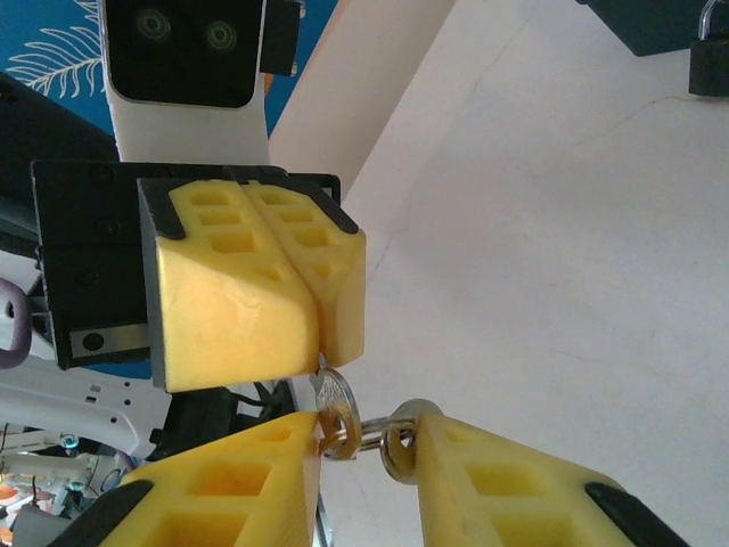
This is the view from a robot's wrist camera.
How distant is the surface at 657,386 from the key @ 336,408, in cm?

19.6

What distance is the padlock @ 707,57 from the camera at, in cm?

23.1

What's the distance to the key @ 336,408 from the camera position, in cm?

8.7

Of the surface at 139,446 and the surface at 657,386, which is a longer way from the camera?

surface at 139,446

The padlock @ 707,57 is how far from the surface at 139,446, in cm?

49.7

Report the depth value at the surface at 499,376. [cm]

29.7

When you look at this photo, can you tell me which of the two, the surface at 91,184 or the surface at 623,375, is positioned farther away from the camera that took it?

surface at 623,375

